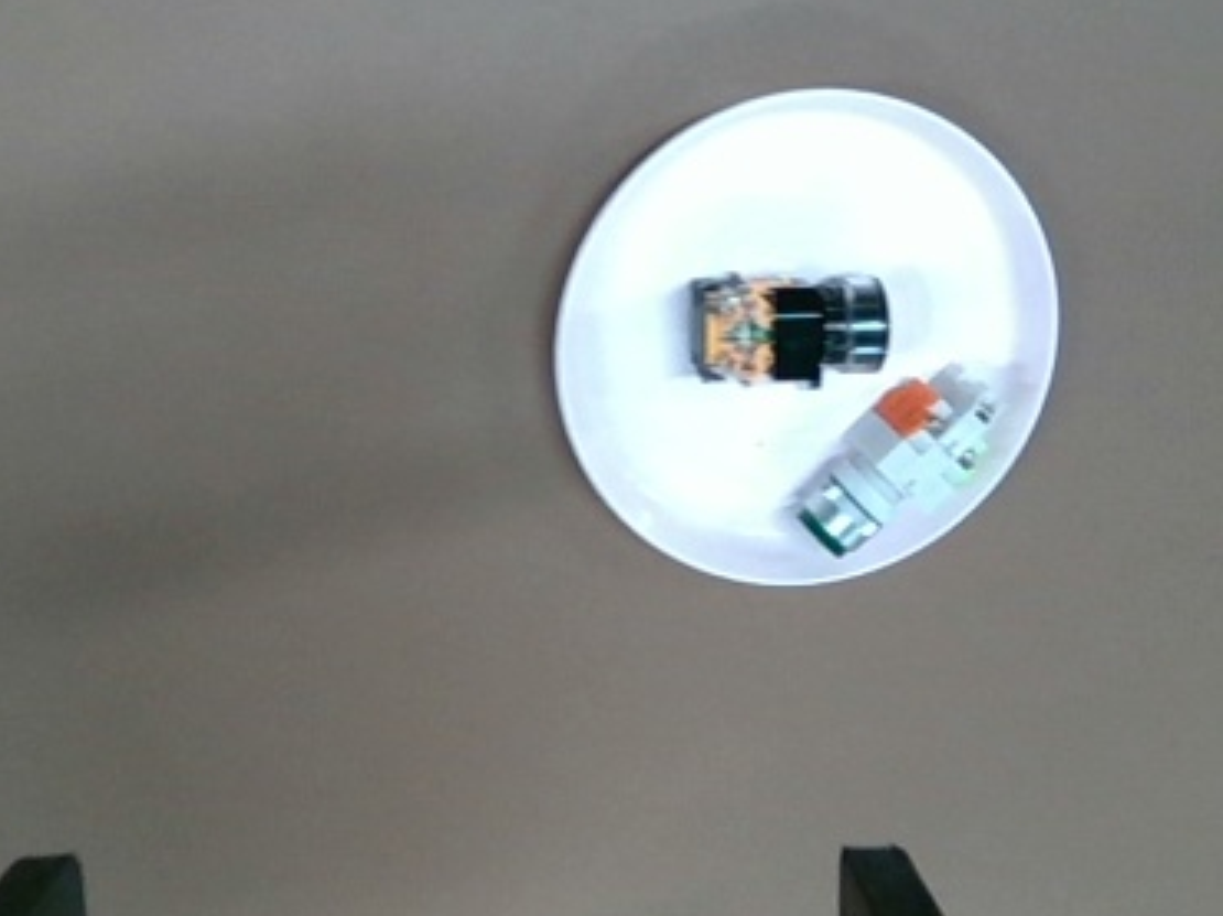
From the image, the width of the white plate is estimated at 19 cm.
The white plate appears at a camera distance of 46 cm.
